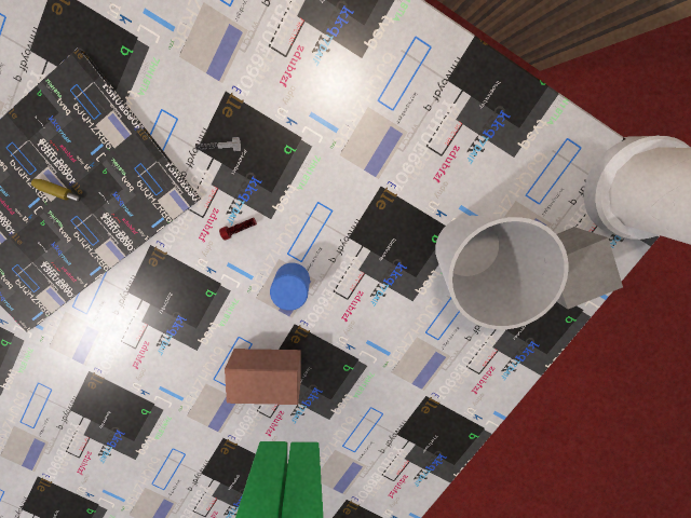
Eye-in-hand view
**I need to know which is nearer the camera, the spot at (463, 17) or the cup near (502, 269).**
cup near (502, 269)

**How far is the spot at (206, 439) from me, looking through this camera in inches? Number only.**
17.4

**Depth of the spot at (444, 474) from the viewer in inches? Number only.**
18.3

**How far away does the plug near (54, 190) sit from the point where this was shot in inches? Number only.**
13.5

**Length of the straight line joining the block near (263, 377) and the cylinder near (290, 286) in inches? Number only.**
3.7

**Would you say the cylinder near (290, 286) lies more than 5.9 in from where the camera is?**
Yep.

